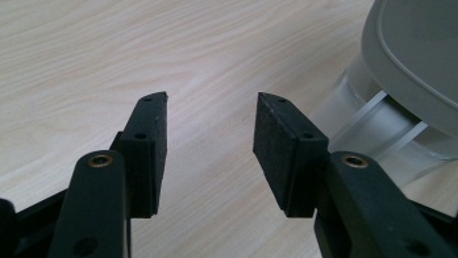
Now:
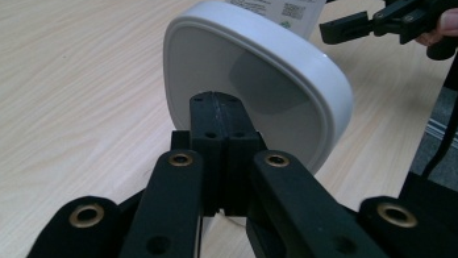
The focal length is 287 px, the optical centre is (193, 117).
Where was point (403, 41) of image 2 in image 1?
out of view
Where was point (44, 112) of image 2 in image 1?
[136, 34]
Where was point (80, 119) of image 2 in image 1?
[175, 49]
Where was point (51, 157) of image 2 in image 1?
[143, 80]
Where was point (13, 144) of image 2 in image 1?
[104, 59]
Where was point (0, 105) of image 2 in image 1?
[91, 19]
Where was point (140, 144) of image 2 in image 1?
[238, 87]
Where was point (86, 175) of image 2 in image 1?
[180, 106]
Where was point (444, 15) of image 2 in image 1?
out of view
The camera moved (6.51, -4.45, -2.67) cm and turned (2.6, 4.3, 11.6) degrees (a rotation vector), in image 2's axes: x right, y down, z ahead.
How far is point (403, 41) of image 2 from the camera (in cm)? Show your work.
Match in image 1: out of view, so can't triangulate
Depth ≈ 24.4 cm
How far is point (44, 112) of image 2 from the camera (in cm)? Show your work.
Match in image 1: (136, 34)
Lens distortion: small
Corrected for the turn = (136, 34) rotated by (-2.6, -4.3, -11.6) degrees = (100, 62)
Parallax in x = 100 − 44 = 56 px
Pixels from centre = 100 − 193 = -93 px
Depth = (focal length × move right − pixels from centre × move ahead) ÷ parallax = (287 × 6.51 − (-93) × (-2.67)) ÷ 56 = (1868.37 − 248.31) ÷ 56 = 1620.06 ÷ 56 = 28.9 cm
